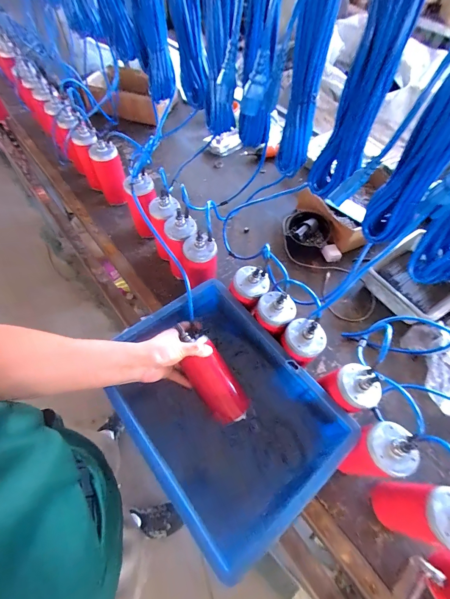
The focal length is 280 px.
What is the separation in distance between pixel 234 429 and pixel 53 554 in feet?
1.01

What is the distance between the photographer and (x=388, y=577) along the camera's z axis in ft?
1.57

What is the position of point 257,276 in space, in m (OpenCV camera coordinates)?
(0.065, -0.046, 0.560)

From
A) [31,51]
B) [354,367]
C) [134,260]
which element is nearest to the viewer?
[354,367]

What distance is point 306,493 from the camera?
0.42 meters

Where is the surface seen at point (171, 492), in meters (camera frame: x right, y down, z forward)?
(-0.082, 0.293, 0.429)

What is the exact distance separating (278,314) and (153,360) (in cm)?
24.5

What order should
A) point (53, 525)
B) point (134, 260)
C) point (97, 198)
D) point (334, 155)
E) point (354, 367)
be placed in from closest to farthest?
point (53, 525) → point (334, 155) → point (354, 367) → point (134, 260) → point (97, 198)

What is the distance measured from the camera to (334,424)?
0.50 meters

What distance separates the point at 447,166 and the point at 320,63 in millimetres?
214

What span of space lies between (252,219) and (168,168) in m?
0.48

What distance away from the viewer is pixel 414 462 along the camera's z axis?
0.42 m

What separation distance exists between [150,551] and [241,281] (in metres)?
1.11

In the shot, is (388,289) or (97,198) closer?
(388,289)

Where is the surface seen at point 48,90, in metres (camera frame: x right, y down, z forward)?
(-0.538, -0.637, 0.863)

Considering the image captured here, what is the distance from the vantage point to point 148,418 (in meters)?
0.55

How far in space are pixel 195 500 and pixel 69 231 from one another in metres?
0.77

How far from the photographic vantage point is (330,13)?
333mm

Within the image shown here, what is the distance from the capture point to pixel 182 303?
1.857 ft

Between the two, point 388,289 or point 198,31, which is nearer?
point 198,31

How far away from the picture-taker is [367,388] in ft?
1.53

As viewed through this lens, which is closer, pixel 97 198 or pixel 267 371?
pixel 267 371

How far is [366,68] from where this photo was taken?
32.5 cm
